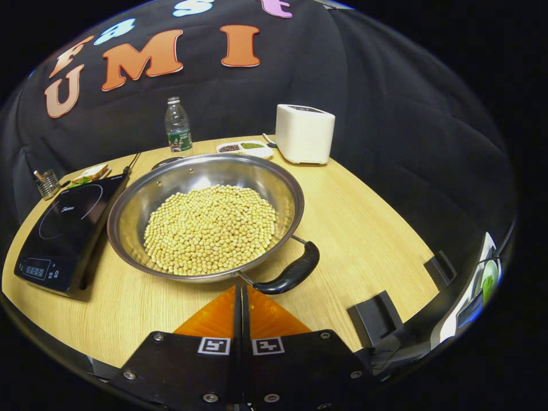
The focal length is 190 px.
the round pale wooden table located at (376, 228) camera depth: 29 centimetres
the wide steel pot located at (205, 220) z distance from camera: 25 centimetres
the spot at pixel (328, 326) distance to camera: 15 centimetres
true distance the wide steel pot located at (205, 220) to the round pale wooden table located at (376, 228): 29 centimetres
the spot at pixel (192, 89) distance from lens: 54 centimetres
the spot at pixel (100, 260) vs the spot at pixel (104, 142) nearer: the spot at pixel (100, 260)
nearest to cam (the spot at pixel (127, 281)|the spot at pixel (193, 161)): the spot at pixel (127, 281)
